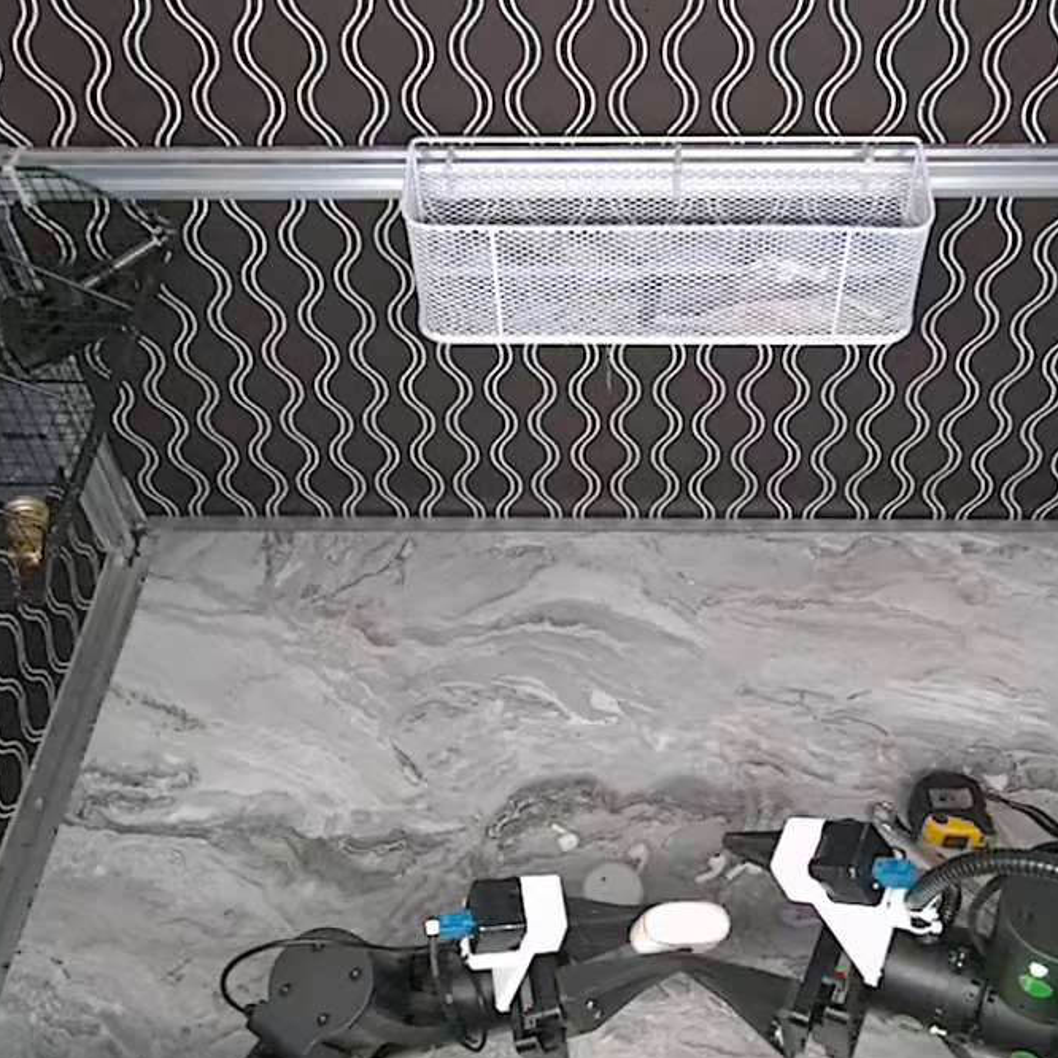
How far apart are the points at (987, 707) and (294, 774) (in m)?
0.629
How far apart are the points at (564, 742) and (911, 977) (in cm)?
51.8
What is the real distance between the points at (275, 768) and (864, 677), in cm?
54.6
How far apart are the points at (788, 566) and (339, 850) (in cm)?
51.9
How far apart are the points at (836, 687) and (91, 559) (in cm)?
77.5
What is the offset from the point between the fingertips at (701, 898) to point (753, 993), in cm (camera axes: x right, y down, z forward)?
2.2, 3.5, -6.2
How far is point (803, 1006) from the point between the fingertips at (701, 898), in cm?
9.6
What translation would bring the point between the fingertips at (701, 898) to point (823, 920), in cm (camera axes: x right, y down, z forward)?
5.3, -0.9, -9.2
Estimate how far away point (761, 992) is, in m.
0.593
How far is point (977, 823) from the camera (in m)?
0.981
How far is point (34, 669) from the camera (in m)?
1.102
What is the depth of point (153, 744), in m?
1.065
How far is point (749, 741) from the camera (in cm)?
106.3
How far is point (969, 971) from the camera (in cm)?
59.4
